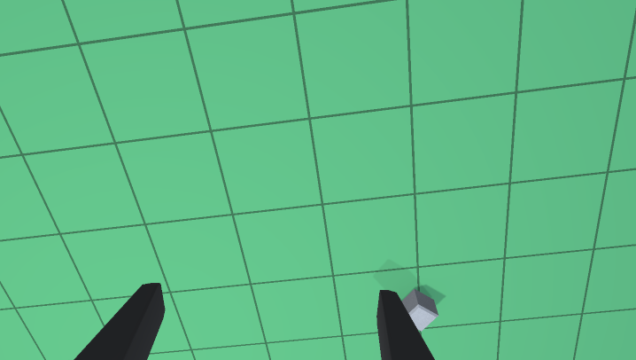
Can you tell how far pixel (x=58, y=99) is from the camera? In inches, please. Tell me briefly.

In camera coordinates, pixel (x=58, y=99) has a depth of 10.2in.

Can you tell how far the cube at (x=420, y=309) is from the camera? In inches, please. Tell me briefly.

In camera coordinates, the cube at (x=420, y=309) has a depth of 12.1in.

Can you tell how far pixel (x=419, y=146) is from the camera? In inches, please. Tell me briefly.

In camera coordinates, pixel (x=419, y=146) has a depth of 10.7in.

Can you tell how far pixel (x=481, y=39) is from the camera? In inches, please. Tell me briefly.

In camera coordinates, pixel (x=481, y=39) has a depth of 9.6in.

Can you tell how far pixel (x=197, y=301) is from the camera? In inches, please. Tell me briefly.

In camera coordinates, pixel (x=197, y=301) has a depth of 12.9in.

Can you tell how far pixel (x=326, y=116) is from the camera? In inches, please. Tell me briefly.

In camera coordinates, pixel (x=326, y=116) has a depth of 10.3in.

